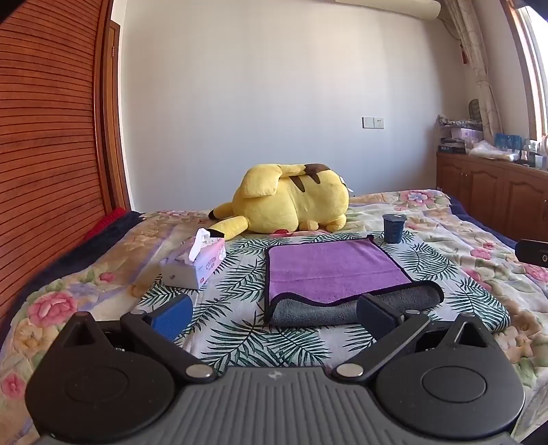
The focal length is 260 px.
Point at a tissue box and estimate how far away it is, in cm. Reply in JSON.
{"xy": [177, 274], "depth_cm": 47.4}
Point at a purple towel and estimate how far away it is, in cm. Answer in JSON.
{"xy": [328, 272], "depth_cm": 50.6}
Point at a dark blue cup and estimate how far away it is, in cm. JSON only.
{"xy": [394, 223], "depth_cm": 61.2}
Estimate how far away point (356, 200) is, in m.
1.064
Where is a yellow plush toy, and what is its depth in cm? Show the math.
Position in the image: (307, 196)
Edge pixels: (275, 164), (280, 229)
Size in pixels = √((280 - 275)² + (229 - 164)²) = 65 px
Real size ≈ 21.4 cm
Distance = focal length · real size / size in pixels = 260 · 21.4 / 65 = 85.6 cm
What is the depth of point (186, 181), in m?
1.800
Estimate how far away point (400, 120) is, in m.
1.630
